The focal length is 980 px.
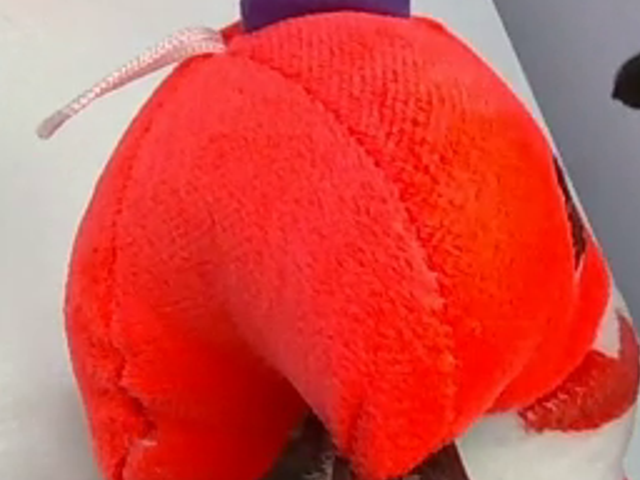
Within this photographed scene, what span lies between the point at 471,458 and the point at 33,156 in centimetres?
29.2

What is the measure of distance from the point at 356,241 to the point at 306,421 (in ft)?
0.09

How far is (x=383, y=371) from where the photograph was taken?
0.359 feet

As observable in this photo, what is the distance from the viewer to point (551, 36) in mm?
764

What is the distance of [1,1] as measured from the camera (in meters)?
0.41

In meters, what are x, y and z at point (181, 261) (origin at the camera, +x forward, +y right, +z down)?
(0.133, -0.018, 0.003)

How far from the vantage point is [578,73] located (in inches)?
29.68

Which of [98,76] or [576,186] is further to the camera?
[576,186]

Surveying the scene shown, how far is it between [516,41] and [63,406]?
540mm

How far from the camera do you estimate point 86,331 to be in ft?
0.47

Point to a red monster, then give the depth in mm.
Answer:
(338, 248), 116 mm

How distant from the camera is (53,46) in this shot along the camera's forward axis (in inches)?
16.64

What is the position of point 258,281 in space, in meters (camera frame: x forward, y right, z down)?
(0.123, -0.007, 0.005)

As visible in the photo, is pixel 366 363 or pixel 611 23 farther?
pixel 611 23

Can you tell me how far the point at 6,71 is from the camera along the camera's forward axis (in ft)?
1.31

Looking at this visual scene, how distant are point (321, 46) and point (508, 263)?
0.04 metres

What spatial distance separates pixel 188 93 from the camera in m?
0.14

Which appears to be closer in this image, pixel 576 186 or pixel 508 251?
pixel 508 251
